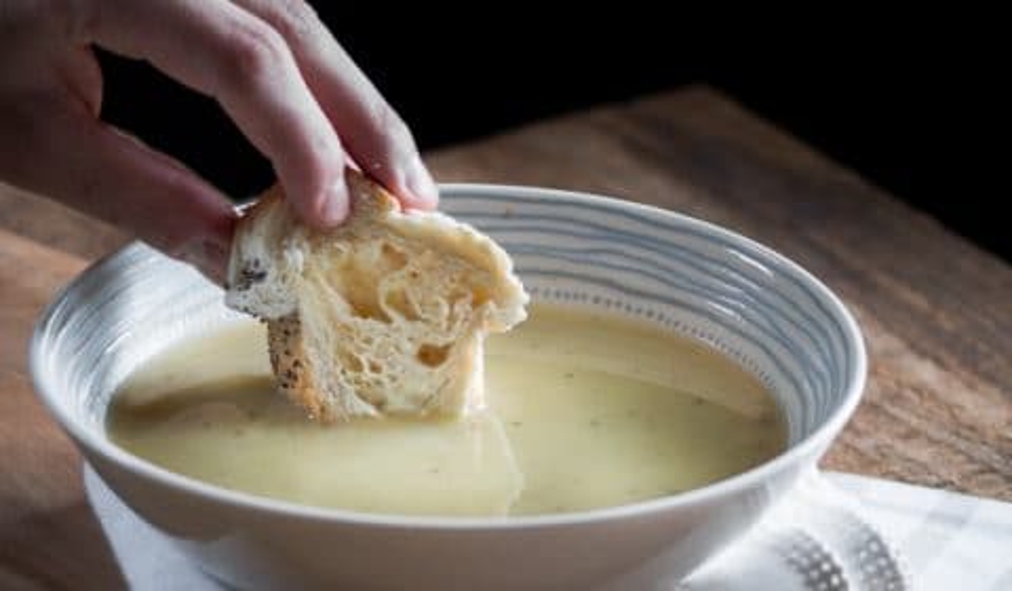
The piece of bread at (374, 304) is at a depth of 77 centimetres.
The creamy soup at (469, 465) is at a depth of 75 centimetres.
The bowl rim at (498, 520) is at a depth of 67 centimetres.
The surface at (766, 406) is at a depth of 79 centimetres.
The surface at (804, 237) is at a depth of 100 centimetres.
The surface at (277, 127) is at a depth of 73 centimetres.
